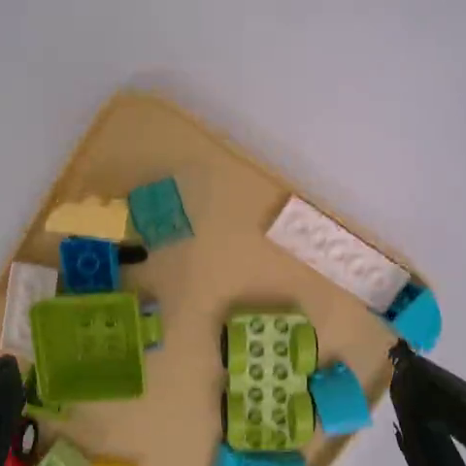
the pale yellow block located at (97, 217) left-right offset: 2.6 inches to the left
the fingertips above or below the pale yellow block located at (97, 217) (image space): below
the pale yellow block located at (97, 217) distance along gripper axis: 5.6 inches
